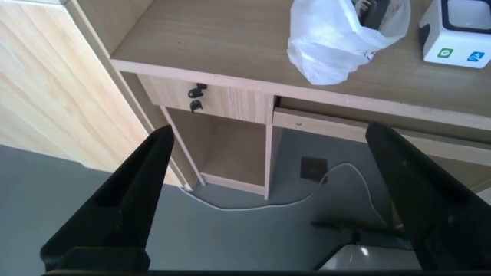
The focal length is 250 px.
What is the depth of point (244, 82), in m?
0.454
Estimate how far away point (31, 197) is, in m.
1.147
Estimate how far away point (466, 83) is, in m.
0.427
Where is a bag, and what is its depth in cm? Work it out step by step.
Position in the image: (333, 45)
Opposite edges: (288, 42), (394, 42)
Apparent span = 394 - 288 = 106 px
Real span ≈ 16.3 cm
Depth = focal length * real span / apparent span = 250 * 16.3 / 106 = 38.4 cm
